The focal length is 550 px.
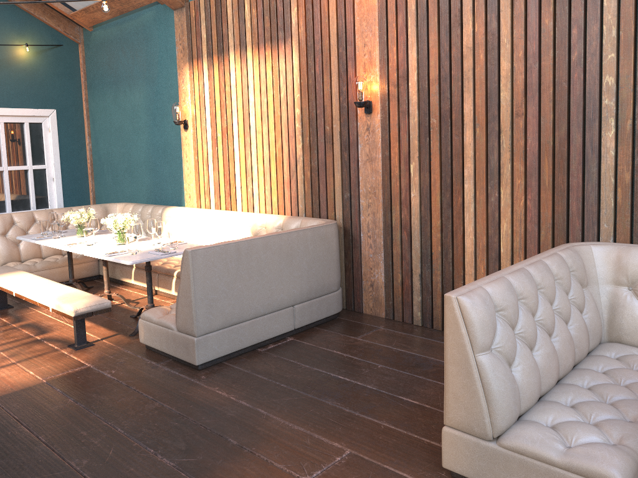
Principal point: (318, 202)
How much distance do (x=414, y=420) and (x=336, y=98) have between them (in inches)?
115

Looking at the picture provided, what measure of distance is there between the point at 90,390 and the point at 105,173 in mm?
5228

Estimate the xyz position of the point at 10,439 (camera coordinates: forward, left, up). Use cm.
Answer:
(298, 167, -128)

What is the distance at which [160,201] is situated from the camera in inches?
286

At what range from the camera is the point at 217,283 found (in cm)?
388

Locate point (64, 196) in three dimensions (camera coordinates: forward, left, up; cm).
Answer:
(825, 381, 7)

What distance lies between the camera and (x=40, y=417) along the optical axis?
10.6 feet

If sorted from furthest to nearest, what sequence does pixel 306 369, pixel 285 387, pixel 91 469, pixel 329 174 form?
1. pixel 329 174
2. pixel 306 369
3. pixel 285 387
4. pixel 91 469

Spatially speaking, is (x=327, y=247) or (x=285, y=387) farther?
(x=327, y=247)

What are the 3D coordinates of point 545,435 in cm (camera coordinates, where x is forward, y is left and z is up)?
(224, -92, -95)

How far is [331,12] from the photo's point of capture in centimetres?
492

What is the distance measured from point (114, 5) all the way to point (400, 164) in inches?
188

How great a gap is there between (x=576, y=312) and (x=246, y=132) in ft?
12.5

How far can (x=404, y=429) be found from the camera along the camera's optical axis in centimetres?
294

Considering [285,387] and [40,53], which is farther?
[40,53]

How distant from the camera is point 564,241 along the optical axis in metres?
3.74

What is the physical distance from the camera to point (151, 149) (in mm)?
7289

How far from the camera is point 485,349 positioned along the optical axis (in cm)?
234

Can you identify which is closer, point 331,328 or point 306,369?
point 306,369

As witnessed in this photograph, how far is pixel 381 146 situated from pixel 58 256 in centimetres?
436

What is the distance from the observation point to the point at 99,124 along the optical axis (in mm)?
8212

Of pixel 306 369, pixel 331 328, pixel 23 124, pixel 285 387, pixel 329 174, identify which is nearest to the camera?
pixel 285 387

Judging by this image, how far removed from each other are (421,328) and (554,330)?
1.76 metres
